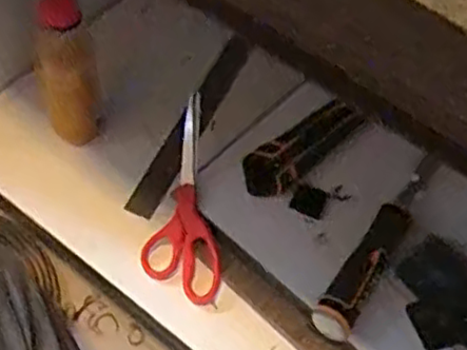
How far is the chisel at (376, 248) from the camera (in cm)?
61.5
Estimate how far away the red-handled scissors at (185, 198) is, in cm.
67.0
